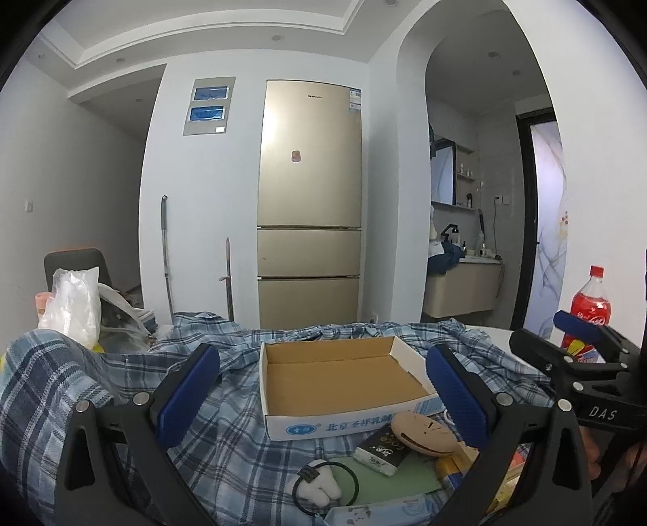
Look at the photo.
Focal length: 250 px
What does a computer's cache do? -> It keeps frequently used data close at hand so it can be accessed faster.
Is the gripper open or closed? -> Open
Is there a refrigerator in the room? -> Yes, there is
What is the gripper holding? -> Nothing
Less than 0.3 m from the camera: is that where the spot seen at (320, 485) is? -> yes
